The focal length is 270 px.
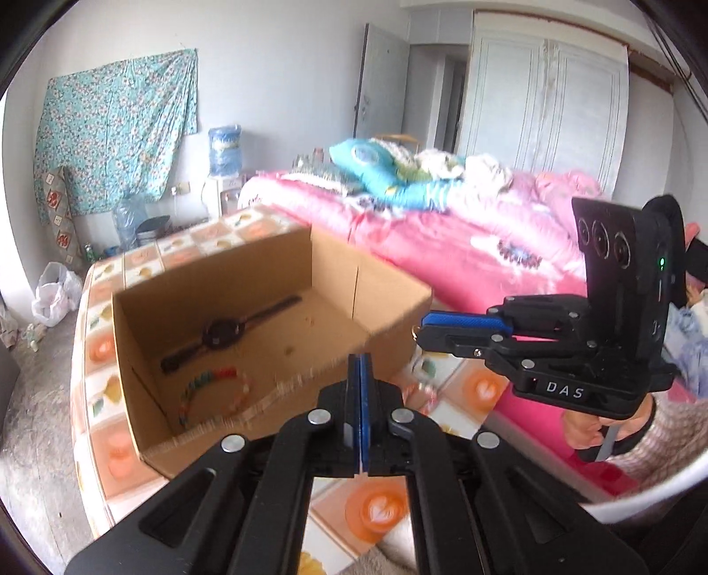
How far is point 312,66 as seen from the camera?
5.507 feet

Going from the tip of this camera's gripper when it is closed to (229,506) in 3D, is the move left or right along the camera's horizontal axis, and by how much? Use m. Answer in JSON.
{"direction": "left", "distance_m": 0.030}

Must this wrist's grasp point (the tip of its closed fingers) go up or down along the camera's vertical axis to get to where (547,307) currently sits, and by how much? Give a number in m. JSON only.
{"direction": "up", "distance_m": 0.028}

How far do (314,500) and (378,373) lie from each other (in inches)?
5.72

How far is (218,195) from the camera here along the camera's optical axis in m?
1.69

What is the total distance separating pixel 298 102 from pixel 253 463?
2.49m

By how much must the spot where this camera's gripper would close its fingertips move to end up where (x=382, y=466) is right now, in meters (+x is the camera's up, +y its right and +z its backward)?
(-0.014, 0.008, 0.064)

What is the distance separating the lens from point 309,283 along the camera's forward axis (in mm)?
442

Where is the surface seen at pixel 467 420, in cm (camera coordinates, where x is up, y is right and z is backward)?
(-14.1, 12.9, -26.8)

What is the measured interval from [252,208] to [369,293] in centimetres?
54.0

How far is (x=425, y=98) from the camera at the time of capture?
2485 millimetres

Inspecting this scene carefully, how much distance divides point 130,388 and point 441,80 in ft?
11.12

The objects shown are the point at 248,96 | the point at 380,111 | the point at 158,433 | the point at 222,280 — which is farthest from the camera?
the point at 380,111

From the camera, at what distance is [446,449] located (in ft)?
0.21

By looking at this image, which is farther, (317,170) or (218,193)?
(218,193)

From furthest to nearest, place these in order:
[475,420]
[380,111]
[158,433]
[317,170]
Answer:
[380,111] → [317,170] → [475,420] → [158,433]

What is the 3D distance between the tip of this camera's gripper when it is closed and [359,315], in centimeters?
24.6

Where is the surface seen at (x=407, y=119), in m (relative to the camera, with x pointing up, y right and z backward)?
(2.100, 0.622, -2.670)

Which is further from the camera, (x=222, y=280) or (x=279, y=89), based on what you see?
(x=279, y=89)

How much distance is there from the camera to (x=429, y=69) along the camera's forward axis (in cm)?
217.2

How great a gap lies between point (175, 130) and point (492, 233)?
204.6 cm

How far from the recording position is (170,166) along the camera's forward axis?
144.5 centimetres

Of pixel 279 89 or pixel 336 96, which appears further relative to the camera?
pixel 336 96

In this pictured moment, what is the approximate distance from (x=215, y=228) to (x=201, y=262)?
1.290ft

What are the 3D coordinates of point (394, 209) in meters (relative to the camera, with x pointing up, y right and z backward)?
(0.250, 0.113, -0.743)

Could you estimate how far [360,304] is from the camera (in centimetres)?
36.8

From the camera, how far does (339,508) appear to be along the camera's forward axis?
0.609 ft
